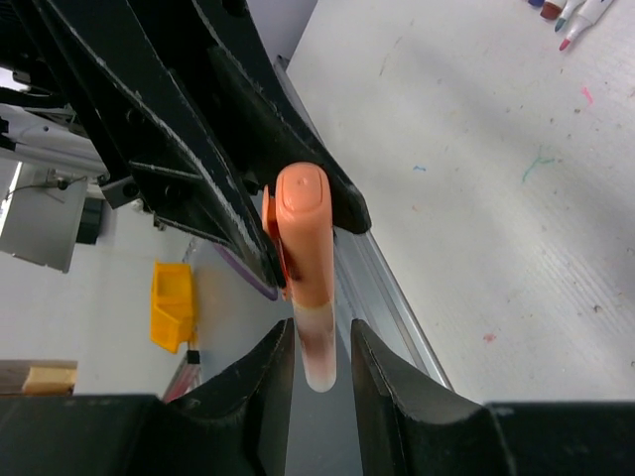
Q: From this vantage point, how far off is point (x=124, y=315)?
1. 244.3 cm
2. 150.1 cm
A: 1. 244.3 cm
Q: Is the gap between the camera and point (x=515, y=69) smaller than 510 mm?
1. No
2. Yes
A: 2. Yes
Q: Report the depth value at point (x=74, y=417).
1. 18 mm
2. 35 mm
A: 2. 35 mm
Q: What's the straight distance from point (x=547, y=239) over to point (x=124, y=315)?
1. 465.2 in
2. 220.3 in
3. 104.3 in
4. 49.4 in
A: 3. 104.3 in
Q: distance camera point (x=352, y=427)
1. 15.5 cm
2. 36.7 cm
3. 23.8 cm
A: 2. 36.7 cm
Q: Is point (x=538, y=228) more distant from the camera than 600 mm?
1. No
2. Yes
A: 1. No
